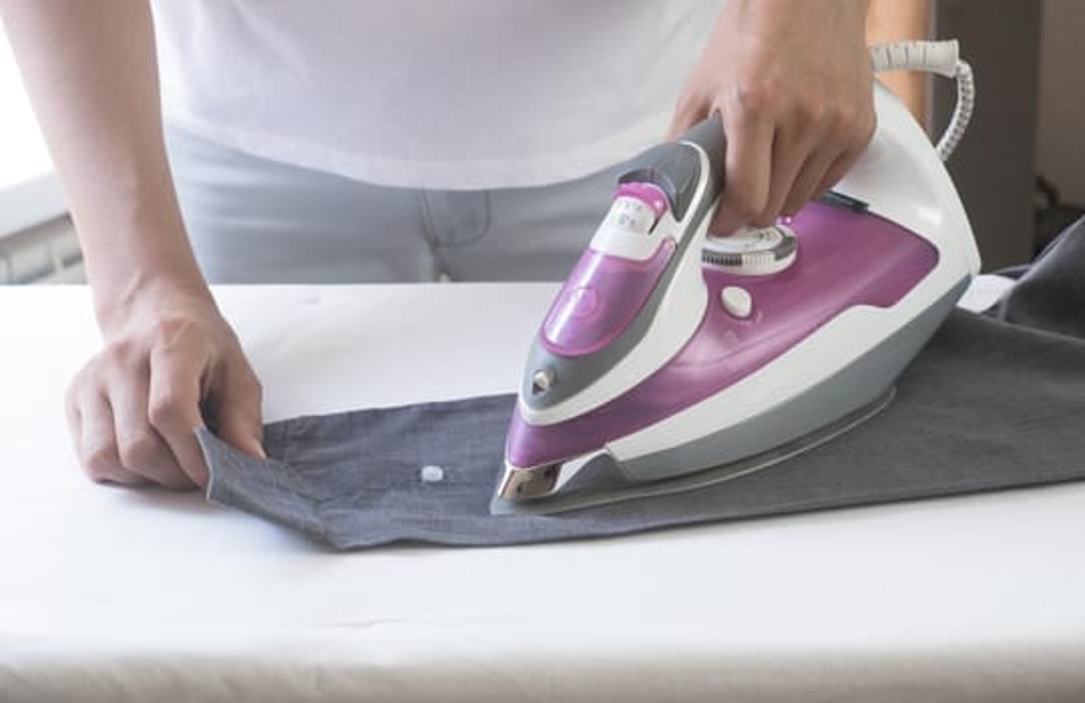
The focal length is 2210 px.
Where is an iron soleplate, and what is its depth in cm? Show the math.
Location: (619, 487)
Endpoints: (491, 511), (889, 402)
Size in the image = √((889 − 491)² + (511 − 402)²) = 413 px
True size ≈ 18.6 cm
Distance = focal length × true size / size in the image = 2210 × 18.6 / 413 = 99.5 cm
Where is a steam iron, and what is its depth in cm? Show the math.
Location: (732, 320)
Endpoints: (491, 505), (969, 107)
Size in the image = √((969 − 491)² + (505 − 107)²) = 622 px
True size ≈ 28.6 cm
Distance = focal length × true size / size in the image = 2210 × 28.6 / 622 = 101.6 cm
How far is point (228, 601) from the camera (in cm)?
92.7
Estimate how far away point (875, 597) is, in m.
0.903
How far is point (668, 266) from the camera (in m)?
1.001
